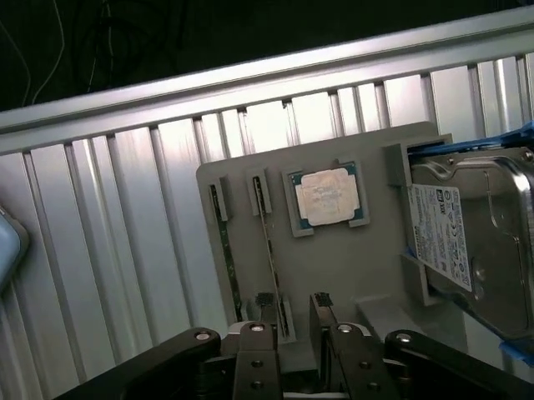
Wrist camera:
(1) When you look at this photo, can you tell me which of the two, the hard drive at 471,199 or the square processor, is positioned farther away from the camera that took it?
Solution: It would be the square processor.
(2) Does the square processor have a width larger than 0.08 m? Answer yes or no.
Solution: no
(3) What's the distance between the hard drive at 471,199 and the square processor at 327,193?
Solution: I'd say 0.110 m.
